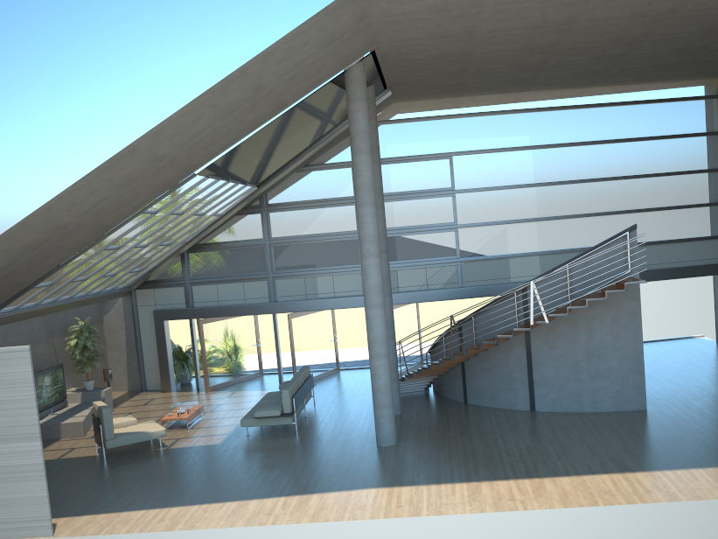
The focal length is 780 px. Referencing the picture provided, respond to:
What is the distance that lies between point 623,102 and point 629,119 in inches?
18.2

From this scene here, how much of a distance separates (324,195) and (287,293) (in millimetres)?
2780

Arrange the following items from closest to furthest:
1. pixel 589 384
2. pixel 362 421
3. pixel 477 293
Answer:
pixel 589 384 → pixel 362 421 → pixel 477 293

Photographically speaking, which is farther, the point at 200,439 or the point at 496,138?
the point at 496,138

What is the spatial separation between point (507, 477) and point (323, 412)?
6287 mm

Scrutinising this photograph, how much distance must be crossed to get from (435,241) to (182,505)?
34.3 ft

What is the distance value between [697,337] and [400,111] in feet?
35.8

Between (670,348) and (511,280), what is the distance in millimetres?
5052

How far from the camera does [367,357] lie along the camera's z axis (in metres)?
23.9

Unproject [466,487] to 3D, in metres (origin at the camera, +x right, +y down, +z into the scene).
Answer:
(1.61, 3.27, 11.50)

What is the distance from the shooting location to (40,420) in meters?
17.5

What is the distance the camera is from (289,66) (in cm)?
1167

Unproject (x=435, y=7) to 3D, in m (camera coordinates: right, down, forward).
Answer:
(1.13, -3.84, 11.47)

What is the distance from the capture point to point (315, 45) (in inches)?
452

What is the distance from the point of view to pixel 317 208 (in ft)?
66.9

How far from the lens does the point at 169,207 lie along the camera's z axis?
1535cm

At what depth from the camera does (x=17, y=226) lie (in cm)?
1096

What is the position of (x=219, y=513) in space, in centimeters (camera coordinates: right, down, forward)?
(-205, 360, 1142)

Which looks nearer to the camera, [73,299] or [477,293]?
[73,299]

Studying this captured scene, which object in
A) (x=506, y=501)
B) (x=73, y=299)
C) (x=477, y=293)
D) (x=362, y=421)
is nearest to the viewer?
(x=506, y=501)

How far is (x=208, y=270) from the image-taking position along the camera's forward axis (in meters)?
21.1

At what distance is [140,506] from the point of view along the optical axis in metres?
12.1

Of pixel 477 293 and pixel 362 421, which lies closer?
pixel 362 421
